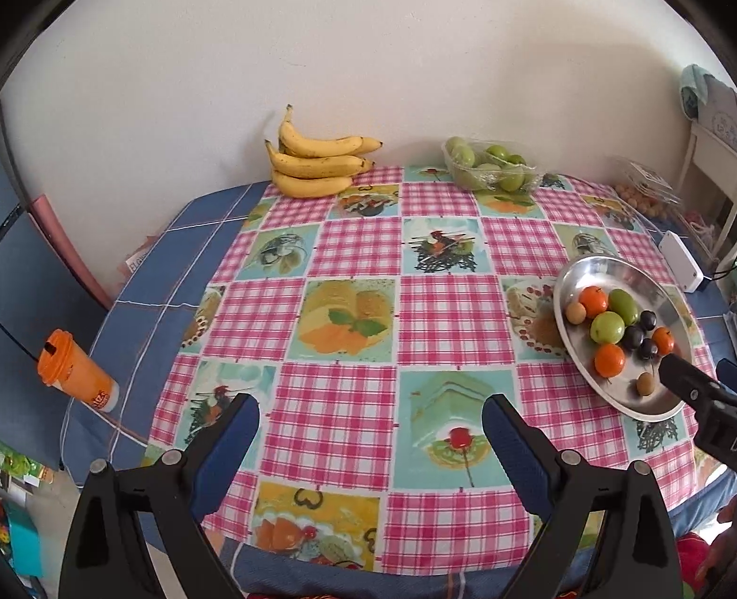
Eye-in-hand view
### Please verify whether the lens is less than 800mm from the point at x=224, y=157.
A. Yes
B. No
A. Yes

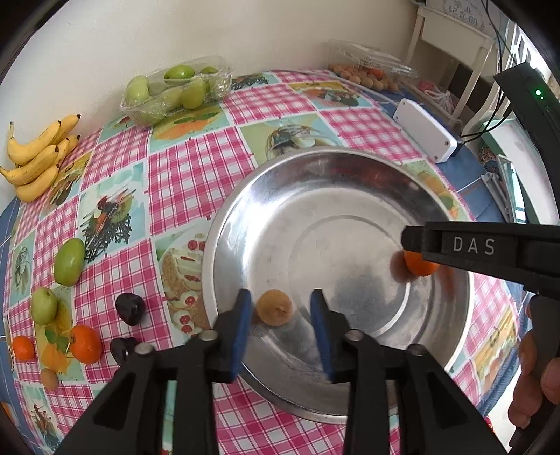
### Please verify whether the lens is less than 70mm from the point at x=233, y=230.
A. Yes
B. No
B. No

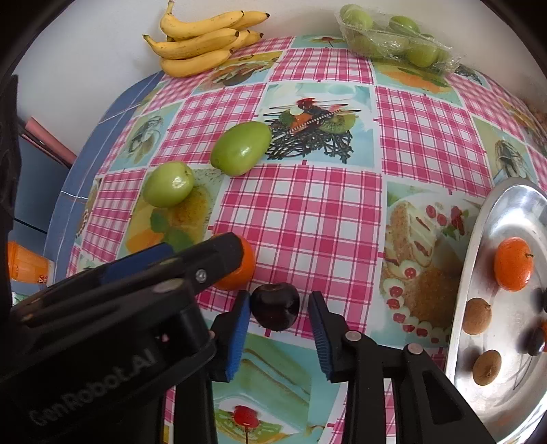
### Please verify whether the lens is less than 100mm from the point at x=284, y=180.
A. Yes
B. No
B. No

